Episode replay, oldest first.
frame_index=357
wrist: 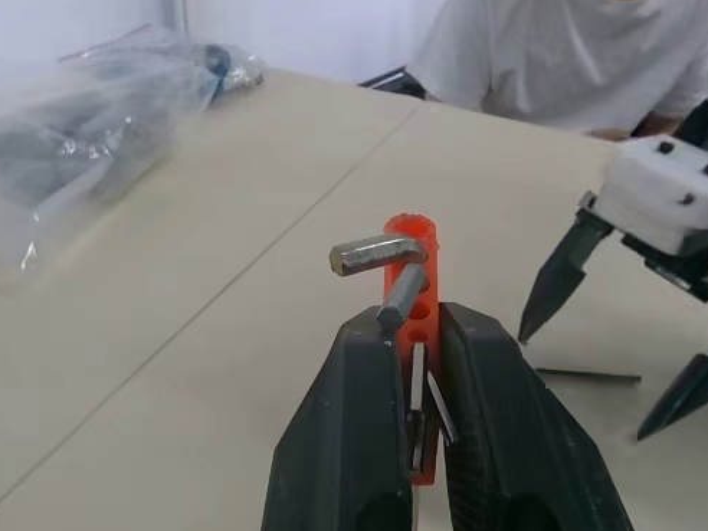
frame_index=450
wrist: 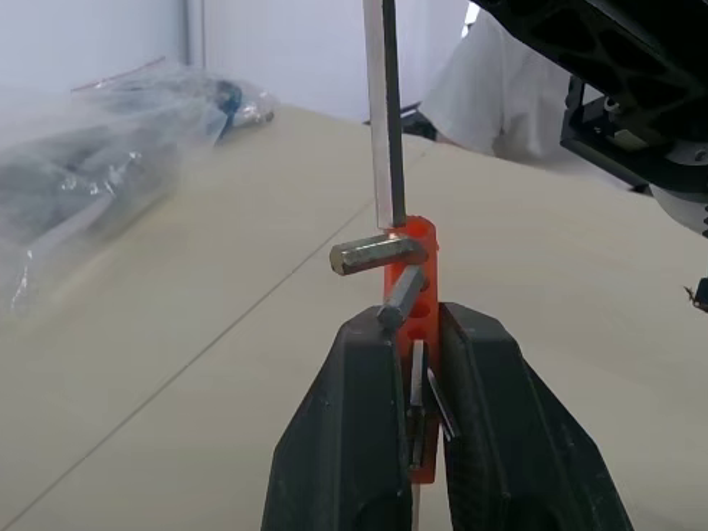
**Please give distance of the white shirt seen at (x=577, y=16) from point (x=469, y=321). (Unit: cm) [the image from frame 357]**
95.3

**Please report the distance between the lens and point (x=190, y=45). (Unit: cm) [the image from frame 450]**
106.6

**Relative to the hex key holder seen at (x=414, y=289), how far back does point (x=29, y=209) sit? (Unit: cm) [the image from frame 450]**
28.8

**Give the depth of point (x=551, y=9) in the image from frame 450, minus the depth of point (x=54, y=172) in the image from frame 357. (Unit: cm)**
-31.0

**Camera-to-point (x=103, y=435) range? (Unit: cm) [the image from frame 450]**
27.3

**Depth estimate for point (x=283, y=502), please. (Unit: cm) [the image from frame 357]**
6.1

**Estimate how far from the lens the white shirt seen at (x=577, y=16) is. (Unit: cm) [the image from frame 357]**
88.4

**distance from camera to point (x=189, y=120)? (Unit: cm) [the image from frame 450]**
53.1

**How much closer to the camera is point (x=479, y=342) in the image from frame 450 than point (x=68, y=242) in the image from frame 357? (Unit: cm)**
31.3

